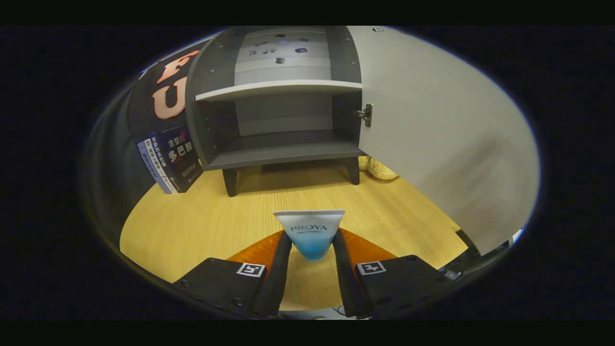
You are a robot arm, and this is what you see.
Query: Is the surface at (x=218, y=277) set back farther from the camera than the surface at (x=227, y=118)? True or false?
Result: false
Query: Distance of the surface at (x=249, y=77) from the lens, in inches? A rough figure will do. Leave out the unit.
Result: 17
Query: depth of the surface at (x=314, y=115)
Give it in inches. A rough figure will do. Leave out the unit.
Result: 23
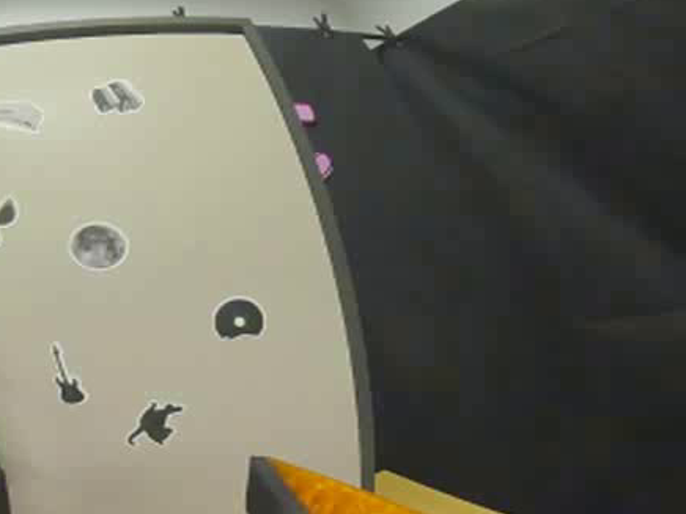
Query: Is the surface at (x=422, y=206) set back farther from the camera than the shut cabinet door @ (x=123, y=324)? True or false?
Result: true
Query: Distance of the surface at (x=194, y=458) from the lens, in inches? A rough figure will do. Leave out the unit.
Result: 15
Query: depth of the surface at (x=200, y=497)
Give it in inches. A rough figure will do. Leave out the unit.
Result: 15
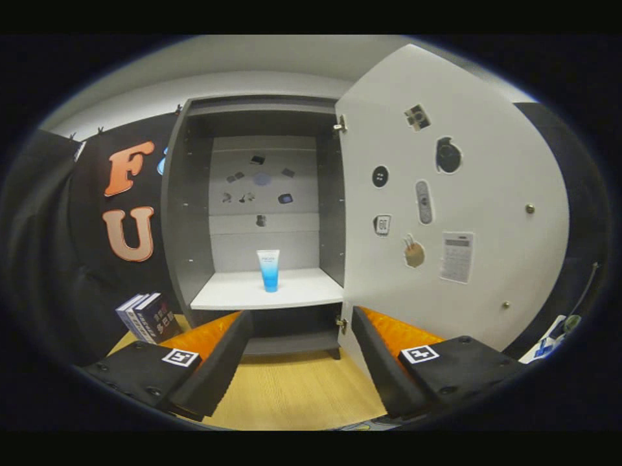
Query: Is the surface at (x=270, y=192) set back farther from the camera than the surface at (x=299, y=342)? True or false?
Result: true
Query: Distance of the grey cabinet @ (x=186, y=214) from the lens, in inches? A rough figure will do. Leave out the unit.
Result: 17
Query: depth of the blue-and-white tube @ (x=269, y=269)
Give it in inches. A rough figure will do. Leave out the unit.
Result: 20
